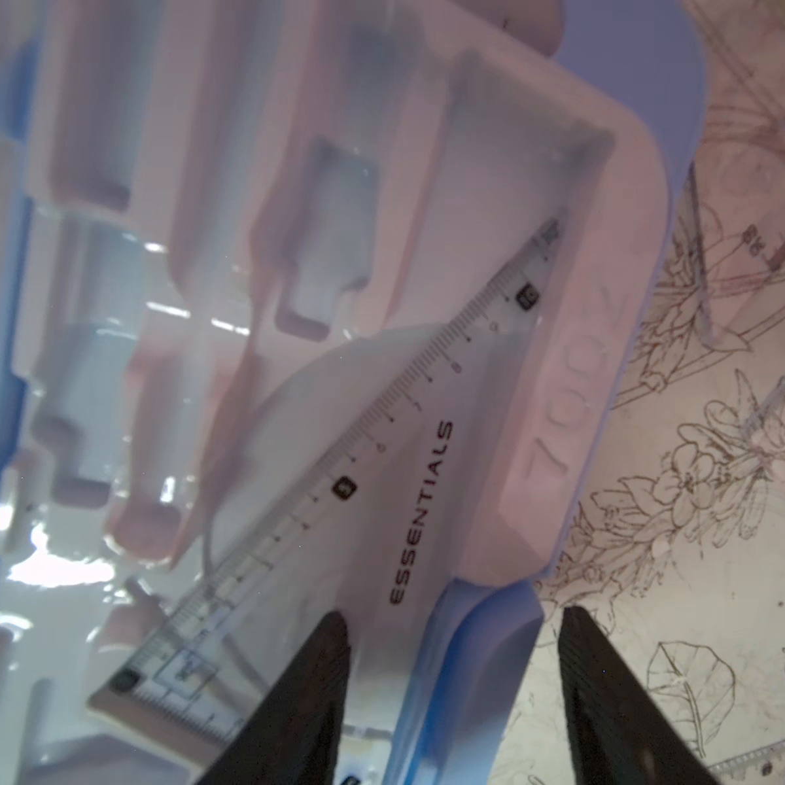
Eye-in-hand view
gap between jaw tips and the ruler near (193, 682)? In inches, please. -> 2.4 inches
